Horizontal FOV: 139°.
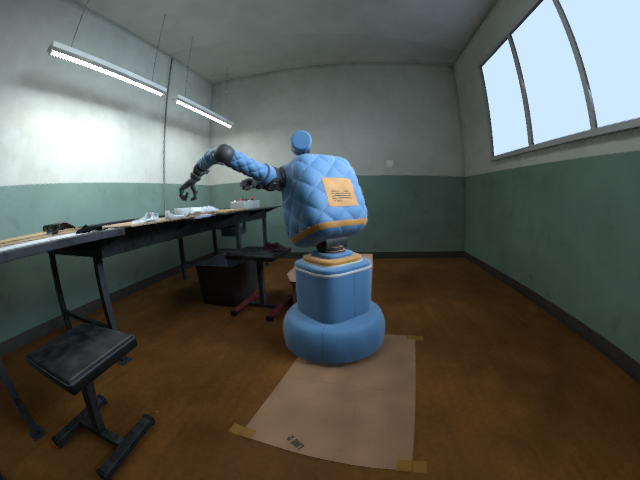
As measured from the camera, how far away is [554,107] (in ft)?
3.763

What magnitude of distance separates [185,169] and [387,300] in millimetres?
2876

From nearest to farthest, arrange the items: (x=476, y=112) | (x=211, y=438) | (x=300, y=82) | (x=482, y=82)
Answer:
(x=211, y=438) < (x=482, y=82) < (x=476, y=112) < (x=300, y=82)

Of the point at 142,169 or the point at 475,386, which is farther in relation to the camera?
the point at 142,169

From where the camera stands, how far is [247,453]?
2.147 feet

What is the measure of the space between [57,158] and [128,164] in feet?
2.764

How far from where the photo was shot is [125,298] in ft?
6.536

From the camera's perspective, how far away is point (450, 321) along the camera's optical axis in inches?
60.81

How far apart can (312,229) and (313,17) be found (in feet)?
7.834

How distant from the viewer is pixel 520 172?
1.773 m

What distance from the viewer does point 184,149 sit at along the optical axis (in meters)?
2.979

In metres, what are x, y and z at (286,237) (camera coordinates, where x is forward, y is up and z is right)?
(3.599, 0.034, -0.461)

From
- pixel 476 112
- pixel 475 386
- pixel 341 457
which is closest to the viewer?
pixel 341 457

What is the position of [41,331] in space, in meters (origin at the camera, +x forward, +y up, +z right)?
(1.062, -0.674, -2.051)

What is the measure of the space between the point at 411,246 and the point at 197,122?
11.268ft

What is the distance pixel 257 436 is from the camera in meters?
0.735

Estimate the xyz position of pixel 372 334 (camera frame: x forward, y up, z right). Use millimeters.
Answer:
(1228, -467, 260)

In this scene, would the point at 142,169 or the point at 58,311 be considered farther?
the point at 142,169

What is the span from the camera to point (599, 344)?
31.39 inches

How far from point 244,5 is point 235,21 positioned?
28.6 cm

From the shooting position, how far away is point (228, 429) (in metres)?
0.758

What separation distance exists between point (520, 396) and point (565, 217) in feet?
4.084

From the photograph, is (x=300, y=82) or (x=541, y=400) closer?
(x=541, y=400)
